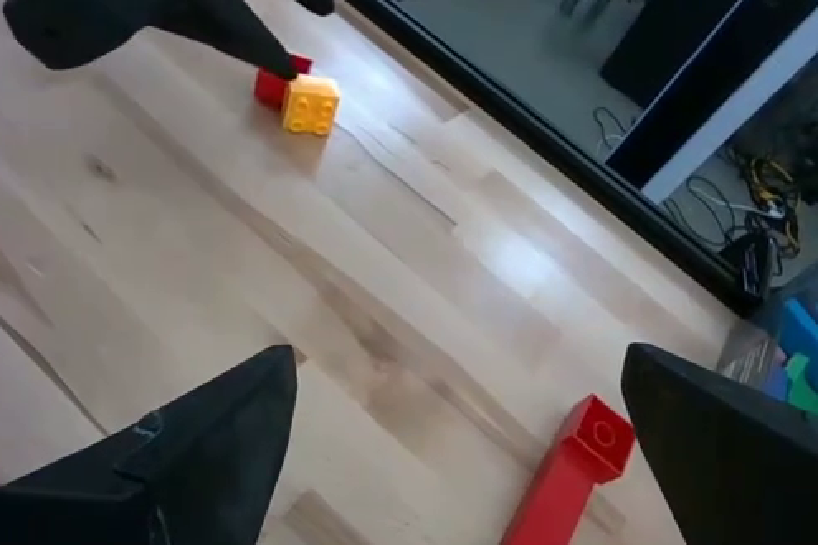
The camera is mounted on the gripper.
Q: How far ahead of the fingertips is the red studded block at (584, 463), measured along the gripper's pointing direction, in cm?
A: 12.7 cm
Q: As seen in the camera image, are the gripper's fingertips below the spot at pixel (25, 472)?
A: no
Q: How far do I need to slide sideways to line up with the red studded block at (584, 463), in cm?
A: right: 7.1 cm
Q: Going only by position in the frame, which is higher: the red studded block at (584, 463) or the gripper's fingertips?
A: the gripper's fingertips
